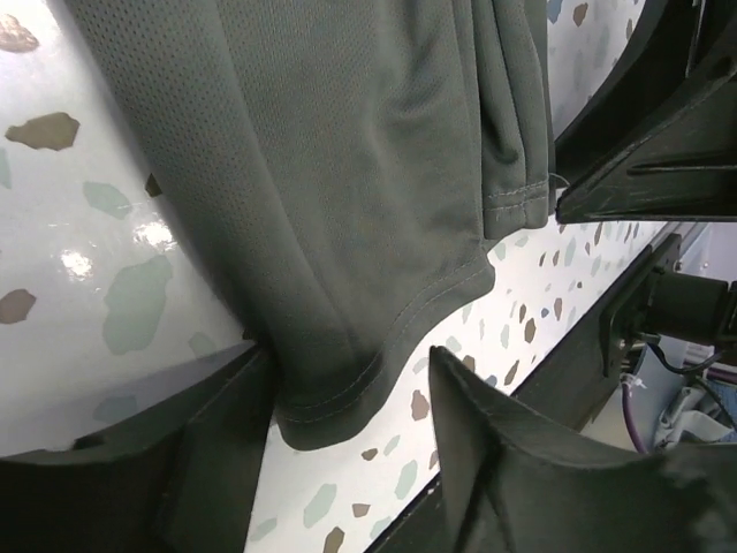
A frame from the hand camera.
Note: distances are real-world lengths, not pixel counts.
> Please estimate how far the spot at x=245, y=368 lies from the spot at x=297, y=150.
Best guess: 6.5cm.
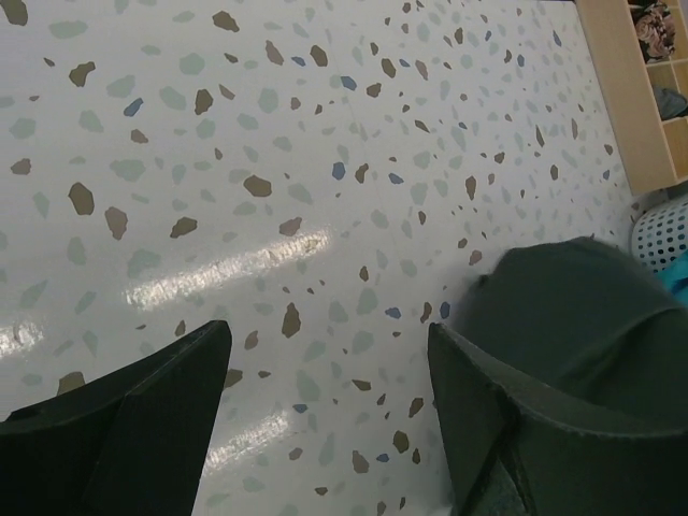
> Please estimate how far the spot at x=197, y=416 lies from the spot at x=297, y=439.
Best guess: 20.6cm.
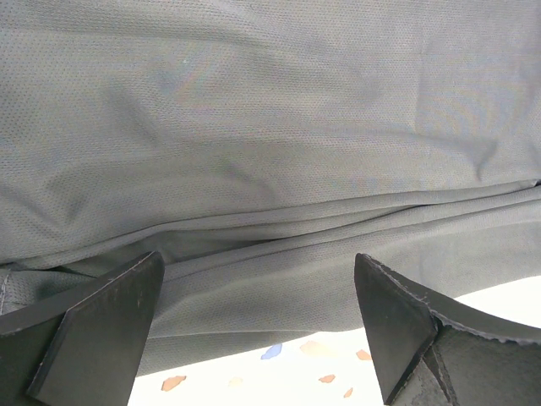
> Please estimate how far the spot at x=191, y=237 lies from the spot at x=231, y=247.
Best guess: 2.3cm.
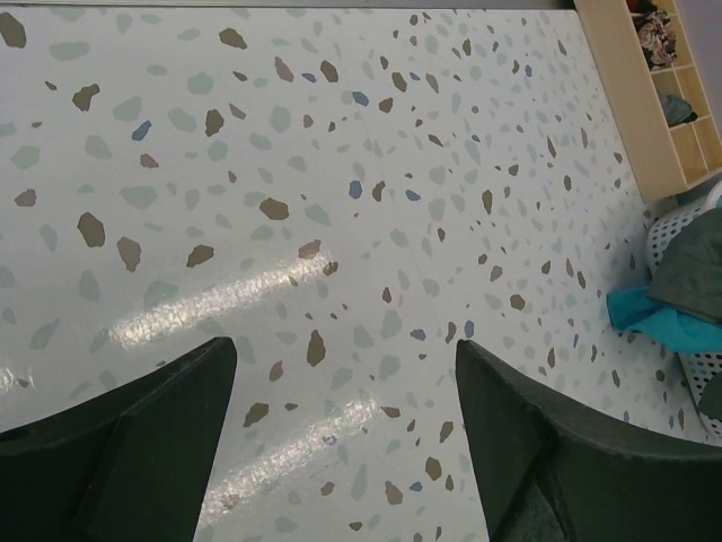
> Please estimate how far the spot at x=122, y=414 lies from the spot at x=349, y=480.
Best guess: 25.7cm.
